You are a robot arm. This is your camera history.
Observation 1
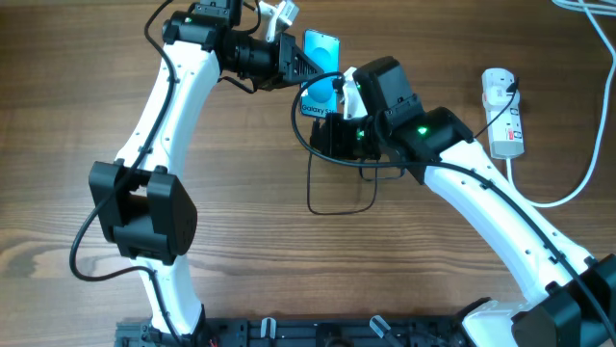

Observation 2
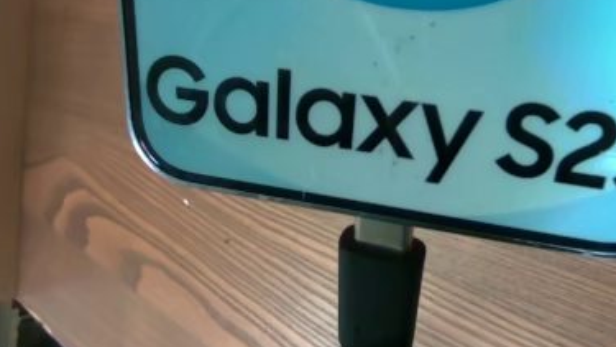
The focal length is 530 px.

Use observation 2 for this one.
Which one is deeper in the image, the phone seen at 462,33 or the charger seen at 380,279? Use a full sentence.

Of the pair the charger seen at 380,279 and the phone seen at 462,33, the one farther out is the charger.

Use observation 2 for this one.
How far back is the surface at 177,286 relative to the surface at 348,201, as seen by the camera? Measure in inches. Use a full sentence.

The difference in camera distance, the surface at 177,286 minus the surface at 348,201, is 17.8 inches.

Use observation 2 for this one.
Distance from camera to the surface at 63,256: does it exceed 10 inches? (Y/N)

Y

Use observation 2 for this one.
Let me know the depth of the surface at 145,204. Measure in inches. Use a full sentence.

The image puts the surface at 145,204 at a depth of 22.0 inches.

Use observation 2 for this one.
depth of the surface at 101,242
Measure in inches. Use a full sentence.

The distance from the camera to the surface at 101,242 is 24.9 inches.

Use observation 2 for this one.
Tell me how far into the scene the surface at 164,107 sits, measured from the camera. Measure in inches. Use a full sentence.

Seen from the camera, the surface at 164,107 lies at a depth of 2.8 inches.

